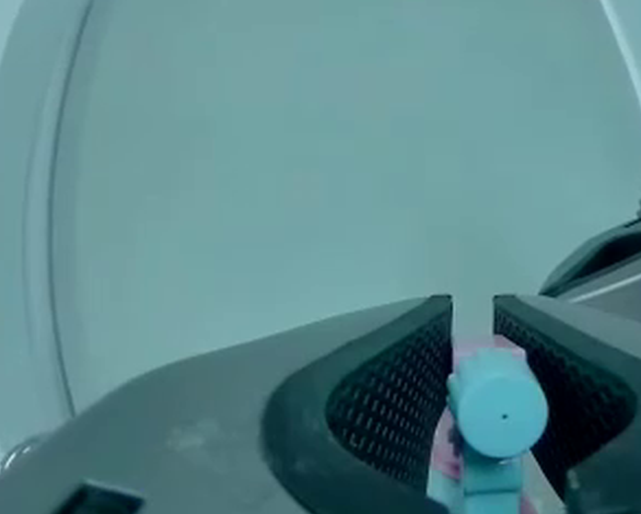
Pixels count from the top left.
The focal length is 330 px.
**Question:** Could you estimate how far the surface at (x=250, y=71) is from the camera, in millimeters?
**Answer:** That's 650 millimeters.

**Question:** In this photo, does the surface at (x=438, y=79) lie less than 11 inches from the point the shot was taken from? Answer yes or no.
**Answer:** No

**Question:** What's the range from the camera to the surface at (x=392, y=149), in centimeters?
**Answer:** I'd estimate 64.7 centimeters.

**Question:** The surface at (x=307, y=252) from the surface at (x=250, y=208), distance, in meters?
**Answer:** 0.131 meters

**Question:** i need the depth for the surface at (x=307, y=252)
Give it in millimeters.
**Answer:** 650 millimeters from the camera.

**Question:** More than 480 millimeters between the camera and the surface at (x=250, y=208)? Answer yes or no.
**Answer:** Yes

